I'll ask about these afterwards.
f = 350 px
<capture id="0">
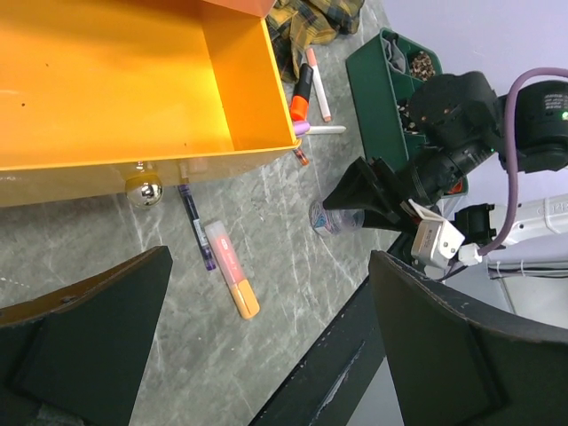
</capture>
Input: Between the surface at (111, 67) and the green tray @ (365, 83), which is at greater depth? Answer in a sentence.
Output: The green tray @ (365, 83) sits farther back.
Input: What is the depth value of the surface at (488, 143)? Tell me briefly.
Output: Somewhere near 14.1 inches.
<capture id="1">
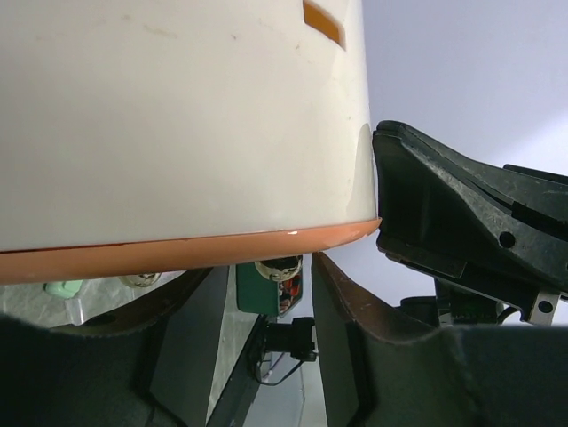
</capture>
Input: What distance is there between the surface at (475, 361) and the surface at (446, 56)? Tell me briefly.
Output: About 35.0 inches apart.
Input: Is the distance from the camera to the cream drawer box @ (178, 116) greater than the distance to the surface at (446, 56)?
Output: Nope
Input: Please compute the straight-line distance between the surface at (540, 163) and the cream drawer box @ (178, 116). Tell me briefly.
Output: Roughly 36.9 inches.
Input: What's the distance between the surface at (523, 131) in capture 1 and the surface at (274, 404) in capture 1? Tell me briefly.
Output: Approximately 34.5 inches.
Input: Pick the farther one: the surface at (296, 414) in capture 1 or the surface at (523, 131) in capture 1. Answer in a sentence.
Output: I think the surface at (296, 414) in capture 1.
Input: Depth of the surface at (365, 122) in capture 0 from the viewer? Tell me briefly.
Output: Roughly 24.4 inches from the viewpoint.
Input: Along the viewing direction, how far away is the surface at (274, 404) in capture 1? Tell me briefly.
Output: Around 34.5 inches.
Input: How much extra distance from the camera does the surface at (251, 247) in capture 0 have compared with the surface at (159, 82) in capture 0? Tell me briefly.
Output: 6.1 inches behind.
